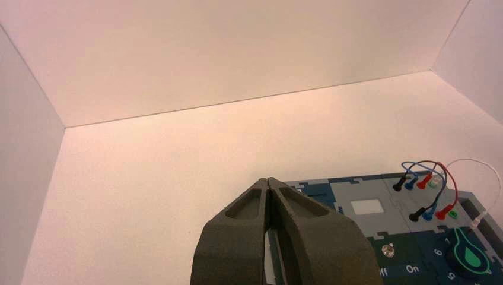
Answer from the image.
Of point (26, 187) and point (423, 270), point (423, 270) is higher.
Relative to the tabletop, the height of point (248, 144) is 0 cm.
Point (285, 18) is 21 cm above the tabletop.
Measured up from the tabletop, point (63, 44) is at 20 cm.
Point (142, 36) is 20 cm above the tabletop.
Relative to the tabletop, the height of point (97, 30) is 22 cm.
